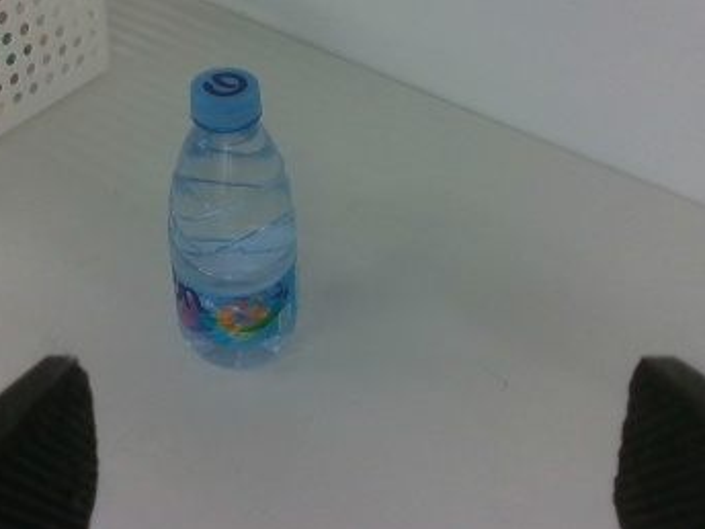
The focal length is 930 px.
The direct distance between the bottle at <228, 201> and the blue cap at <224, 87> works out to 5.2 centimetres.
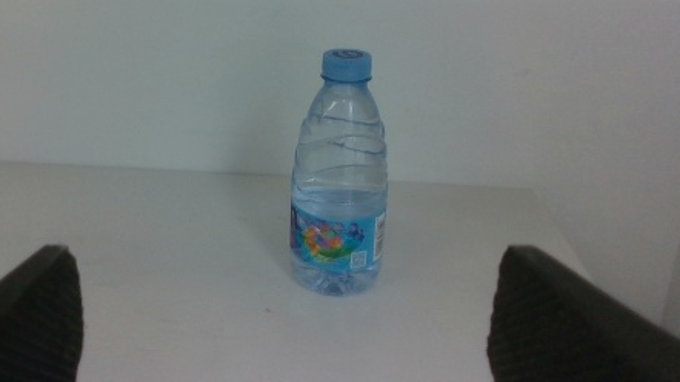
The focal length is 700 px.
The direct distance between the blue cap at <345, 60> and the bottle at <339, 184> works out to 8.2 centimetres.
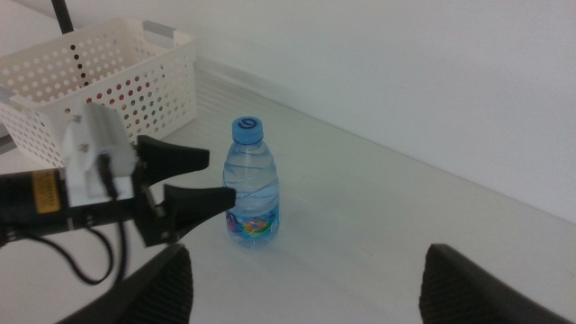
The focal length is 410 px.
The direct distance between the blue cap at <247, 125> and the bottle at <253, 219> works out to 10.8 centimetres.
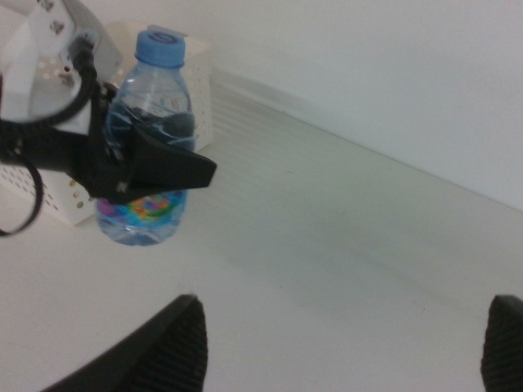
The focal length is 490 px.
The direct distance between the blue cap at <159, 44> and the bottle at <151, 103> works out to 3.9 centimetres.
